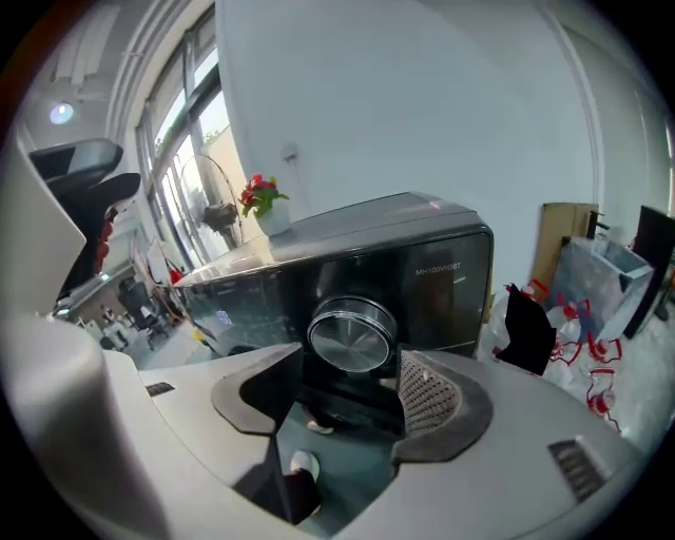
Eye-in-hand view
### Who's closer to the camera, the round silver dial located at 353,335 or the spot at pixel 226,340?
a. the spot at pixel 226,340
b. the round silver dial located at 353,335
b

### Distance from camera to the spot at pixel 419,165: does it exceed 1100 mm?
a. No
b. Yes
a

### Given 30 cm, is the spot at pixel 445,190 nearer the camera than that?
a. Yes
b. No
b

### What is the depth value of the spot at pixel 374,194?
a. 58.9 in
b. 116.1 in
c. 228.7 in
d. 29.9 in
d

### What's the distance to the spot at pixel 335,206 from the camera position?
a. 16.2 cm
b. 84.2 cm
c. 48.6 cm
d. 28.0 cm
b

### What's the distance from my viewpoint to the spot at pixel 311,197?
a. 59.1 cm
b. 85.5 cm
b

